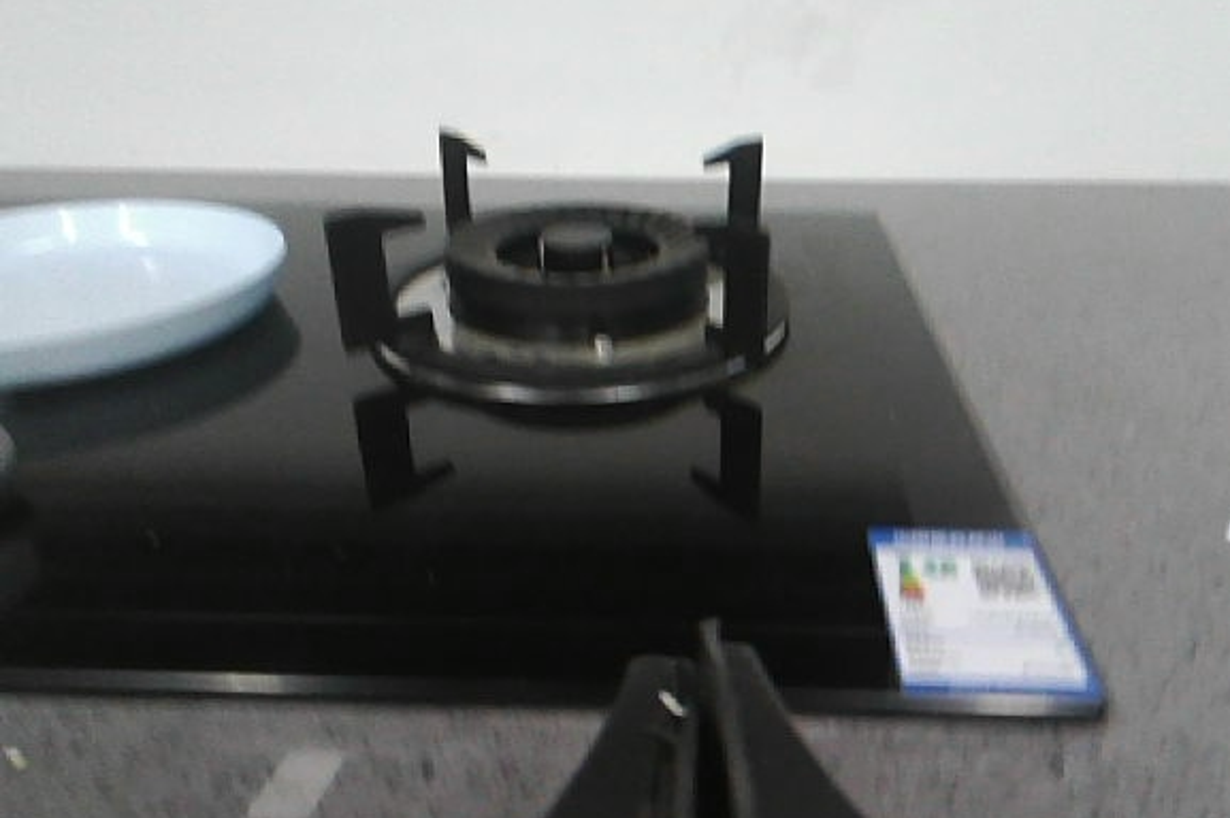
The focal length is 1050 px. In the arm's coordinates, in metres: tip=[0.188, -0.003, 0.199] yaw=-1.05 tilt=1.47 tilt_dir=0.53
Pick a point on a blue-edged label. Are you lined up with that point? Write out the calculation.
Blue-edged label: pixel (981, 612)
Where the gripper would land, going straight down: below the picture
Offset right in the picture ~ 0.072 m
Offset up in the picture ~ 0.131 m
Picture right, in the arm's axes = (cos(yaw), sin(yaw)) = (cos(-1.05), sin(-1.05)) = (0.498, -0.867)
Picture up, in the arm's axes = (-sin(yaw), cos(yaw)) = (0.867, 0.498)
Move = offset right * picture right + offset up * picture up = 0.072 * (0.498, -0.867) + 0.131 * (0.867, 0.498) = (0.149, 0.003) m
New position = tip + move = (0.188, -0.003) + (0.149, 0.003) = (0.337, 0.000) m
Distance to move = sqrt(0.149**2 + 0.003**2) = 0.149 m
Lined up (within 0.02 m)? 0.149 >= 0.02, so no
